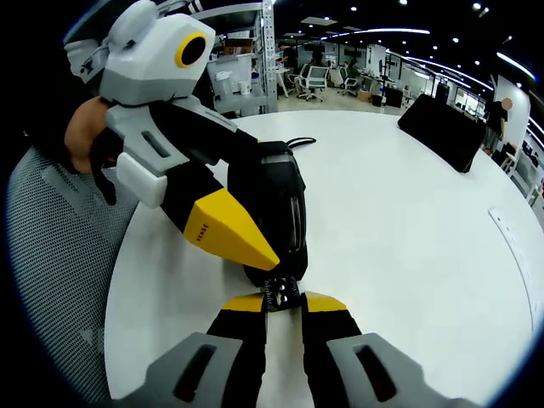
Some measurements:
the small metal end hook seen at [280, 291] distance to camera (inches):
4.4
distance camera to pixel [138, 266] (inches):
5.6
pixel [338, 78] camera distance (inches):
141.0
